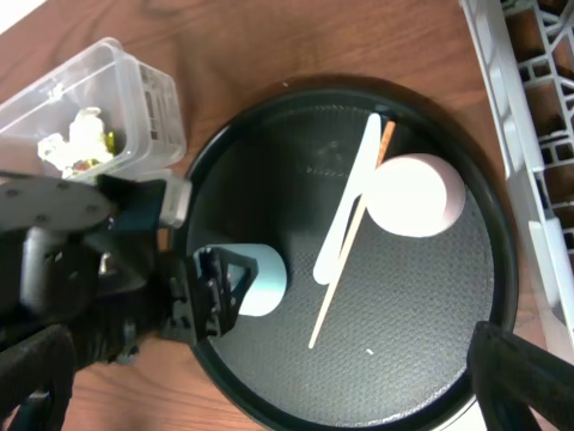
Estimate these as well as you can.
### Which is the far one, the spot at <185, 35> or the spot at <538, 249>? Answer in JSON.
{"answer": "spot at <185, 35>"}

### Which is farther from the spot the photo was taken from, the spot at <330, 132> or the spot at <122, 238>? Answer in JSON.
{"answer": "spot at <330, 132>"}

